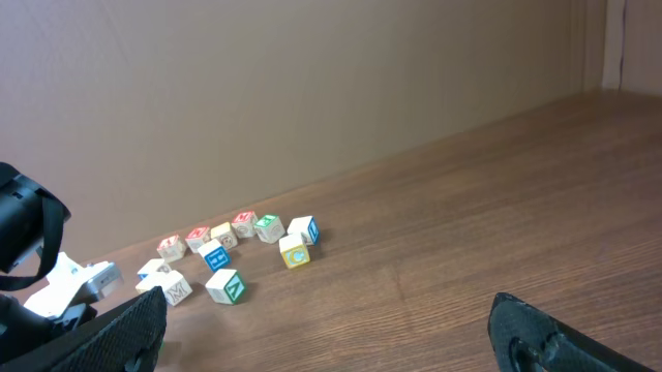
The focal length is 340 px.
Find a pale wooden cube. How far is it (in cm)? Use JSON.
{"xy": [270, 228], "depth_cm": 49.0}
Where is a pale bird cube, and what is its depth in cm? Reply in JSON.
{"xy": [293, 246], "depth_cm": 42.0}
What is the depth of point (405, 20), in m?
0.539
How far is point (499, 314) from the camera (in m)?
0.090
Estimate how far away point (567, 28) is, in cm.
56.9
